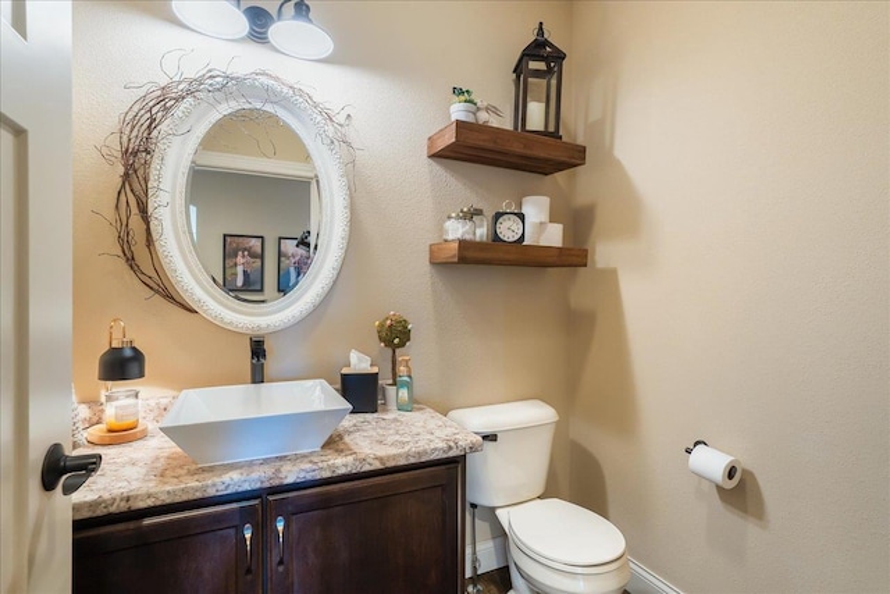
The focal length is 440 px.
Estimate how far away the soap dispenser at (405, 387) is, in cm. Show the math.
Endpoints: (403, 355), (405, 411)
Physical size ≈ 21.6 cm
Size in pixels = √((405 − 403)² + (411 − 355)²) = 56 px
Depth = focal length × physical size ÷ size in pixels = 440 × 21.6 ÷ 56 = 169.7 cm
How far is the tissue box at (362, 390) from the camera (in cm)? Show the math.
Endpoints: (371, 366), (370, 413)
Physical size ≈ 17.2 cm
Size in pixels = √((371 − 370)² + (413 − 366)²) = 47 px
Depth = focal length × physical size ÷ size in pixels = 440 × 17.2 ÷ 47 = 161.0 cm
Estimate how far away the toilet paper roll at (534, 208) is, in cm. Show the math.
Endpoints: (521, 208), (550, 208)
Physical size ≈ 12.8 cm
Size in pixels = 550 − 521 = 29 px
Depth = focal length × physical size ÷ size in pixels = 440 × 12.8 ÷ 29 = 194.2 cm
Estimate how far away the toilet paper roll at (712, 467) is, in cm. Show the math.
Endpoints: (690, 454), (740, 479)
Physical size ≈ 18.8 cm
Size in pixels = √((740 − 690)² + (479 − 454)²) = 56 px
Depth = focal length × physical size ÷ size in pixels = 440 × 18.8 ÷ 56 = 147.7 cm
